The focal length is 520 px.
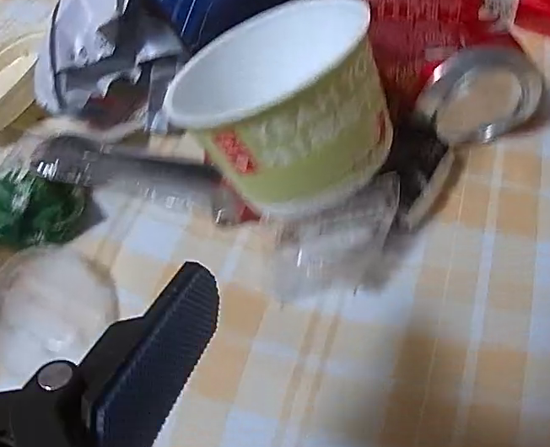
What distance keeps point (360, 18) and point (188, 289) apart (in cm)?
12.0

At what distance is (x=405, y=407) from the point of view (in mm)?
182

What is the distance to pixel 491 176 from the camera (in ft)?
0.749

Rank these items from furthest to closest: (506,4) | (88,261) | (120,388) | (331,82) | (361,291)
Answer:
1. (506,4)
2. (88,261)
3. (361,291)
4. (331,82)
5. (120,388)

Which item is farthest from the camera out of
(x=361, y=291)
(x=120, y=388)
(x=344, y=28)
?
(x=361, y=291)

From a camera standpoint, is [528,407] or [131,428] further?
[528,407]

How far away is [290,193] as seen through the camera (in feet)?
0.621

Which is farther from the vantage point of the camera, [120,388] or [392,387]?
[392,387]

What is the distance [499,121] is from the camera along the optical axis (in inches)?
8.84

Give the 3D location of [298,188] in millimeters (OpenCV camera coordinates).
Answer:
(8, -13, 187)

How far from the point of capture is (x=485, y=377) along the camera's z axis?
0.597ft

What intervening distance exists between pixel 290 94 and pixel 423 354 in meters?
0.110

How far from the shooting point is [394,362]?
0.630 feet

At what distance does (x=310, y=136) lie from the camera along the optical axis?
0.556 ft

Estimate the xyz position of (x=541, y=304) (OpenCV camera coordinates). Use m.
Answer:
(0.106, 0.037, 0.192)

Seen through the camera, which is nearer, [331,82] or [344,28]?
[331,82]

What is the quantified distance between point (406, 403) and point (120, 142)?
191 mm

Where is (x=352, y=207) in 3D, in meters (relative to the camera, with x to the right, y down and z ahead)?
(0.030, -0.006, 0.202)

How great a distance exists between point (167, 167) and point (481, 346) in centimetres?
16.4

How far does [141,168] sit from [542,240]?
0.631 ft

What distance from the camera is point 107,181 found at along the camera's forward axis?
0.258 meters

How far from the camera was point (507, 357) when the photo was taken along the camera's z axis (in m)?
0.184

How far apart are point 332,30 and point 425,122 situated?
0.060 m
